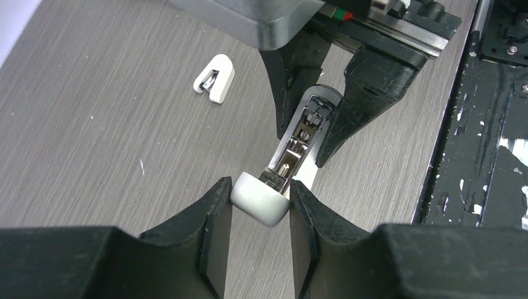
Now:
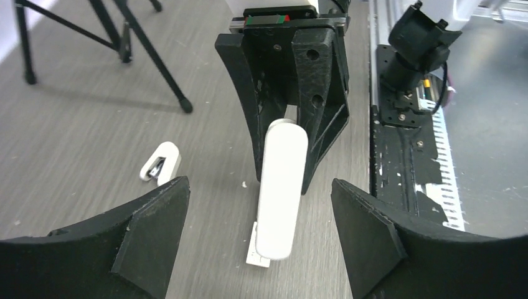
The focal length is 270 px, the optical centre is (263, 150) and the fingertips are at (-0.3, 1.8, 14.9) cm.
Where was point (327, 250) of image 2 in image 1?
[372, 191]
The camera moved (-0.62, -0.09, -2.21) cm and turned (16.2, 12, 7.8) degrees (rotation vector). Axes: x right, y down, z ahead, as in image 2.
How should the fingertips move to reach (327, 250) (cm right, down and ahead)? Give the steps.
Same point in image 1: (372, 191)
Lens distortion: small
With the camera's turn undone = (372, 191) rotated by (-16.2, -12, -7.8) degrees = (326, 257)
Parallax in y = 257 - 250 = 7 px, too small to triangulate
Depth ≈ 37.1 cm
Right of the camera = (x - centre x) × depth / focal length = (327 - 263) × 37.1 / 270 = 8.8 cm
Down from the camera = (y - centre y) × depth / focal length = (250 - 150) × 37.1 / 270 = 13.7 cm
Offset = (right, down, depth) - fingertips = (8.8, 13.7, 37.1) - (-0.3, 1.8, 14.9) = (9.1, 11.9, 22.2) cm
Between the fingers? no
